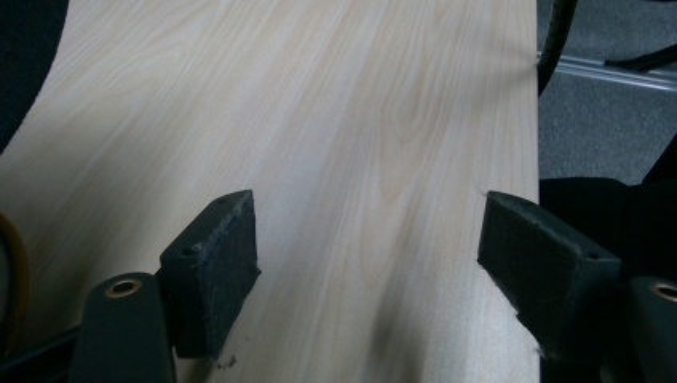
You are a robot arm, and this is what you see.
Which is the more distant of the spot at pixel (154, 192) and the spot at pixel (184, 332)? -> the spot at pixel (154, 192)
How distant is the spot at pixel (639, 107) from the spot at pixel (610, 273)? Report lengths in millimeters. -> 1319 mm
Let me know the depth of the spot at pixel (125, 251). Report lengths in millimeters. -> Maybe 159 mm.
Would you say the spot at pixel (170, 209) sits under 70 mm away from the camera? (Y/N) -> N
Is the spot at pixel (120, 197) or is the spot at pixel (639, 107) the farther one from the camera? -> The spot at pixel (639, 107) lies farther out.
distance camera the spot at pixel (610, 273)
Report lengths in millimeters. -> Maybe 67 mm.
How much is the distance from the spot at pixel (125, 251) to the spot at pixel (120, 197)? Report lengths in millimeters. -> Best guess: 32 mm.
